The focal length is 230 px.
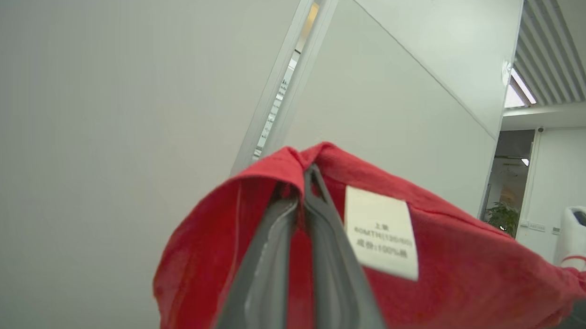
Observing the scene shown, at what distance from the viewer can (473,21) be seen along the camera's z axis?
0.80 m

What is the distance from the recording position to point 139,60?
14.23 inches

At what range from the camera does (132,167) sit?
374 mm

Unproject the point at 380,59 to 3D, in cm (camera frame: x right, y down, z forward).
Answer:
(22.4, -27.1, 57.9)

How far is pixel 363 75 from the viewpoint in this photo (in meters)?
0.56

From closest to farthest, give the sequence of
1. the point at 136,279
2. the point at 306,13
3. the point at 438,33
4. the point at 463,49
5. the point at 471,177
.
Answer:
the point at 136,279 < the point at 306,13 < the point at 438,33 < the point at 463,49 < the point at 471,177

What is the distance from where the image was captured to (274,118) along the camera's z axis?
0.48 metres

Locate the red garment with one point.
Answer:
(461, 267)

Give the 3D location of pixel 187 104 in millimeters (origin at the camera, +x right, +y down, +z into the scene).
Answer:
(-187, -108, 403)

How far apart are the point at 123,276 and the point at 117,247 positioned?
5.1 centimetres

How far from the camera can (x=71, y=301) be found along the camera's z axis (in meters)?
0.35

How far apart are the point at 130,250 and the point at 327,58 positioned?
1.764 feet

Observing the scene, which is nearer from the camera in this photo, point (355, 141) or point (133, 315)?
point (133, 315)

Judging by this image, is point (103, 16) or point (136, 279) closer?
point (103, 16)

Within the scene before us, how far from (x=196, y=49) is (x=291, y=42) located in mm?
194

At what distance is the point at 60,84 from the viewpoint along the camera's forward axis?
318 millimetres

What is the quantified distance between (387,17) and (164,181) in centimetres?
64.3

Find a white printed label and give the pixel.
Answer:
(381, 232)

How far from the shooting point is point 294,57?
0.48 m
